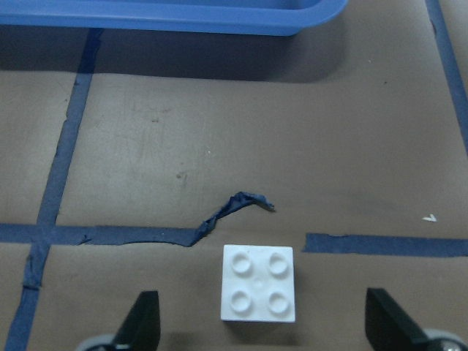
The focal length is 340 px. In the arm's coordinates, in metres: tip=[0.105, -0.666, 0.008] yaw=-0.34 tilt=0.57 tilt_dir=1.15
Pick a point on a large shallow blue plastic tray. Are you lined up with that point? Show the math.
Large shallow blue plastic tray: pixel (270, 17)
Where the gripper would land: (260, 297)
Gap right in the image ≈ 0.010 m
Gap up in the image ≈ 0.146 m
Image right, in the arm's axes = (cos(yaw), sin(yaw)) = (cos(-0.34), sin(-0.34)) = (0.943, -0.333)
Image up, in the arm's axes = (-sin(yaw), cos(yaw)) = (0.333, 0.943)
Move = gap right × image right + gap up × image up = 0.010 × (0.943, -0.333) + 0.146 × (0.333, 0.943) = (0.058, 0.134) m
Target = tip + move = (0.105, -0.666) + (0.058, 0.134) = (0.163, -0.532) m
Distance to move = √(0.058² + 0.134²) = 0.146 m
Lined up (within 0.02 m)? 0.146 ≥ 0.02, so no
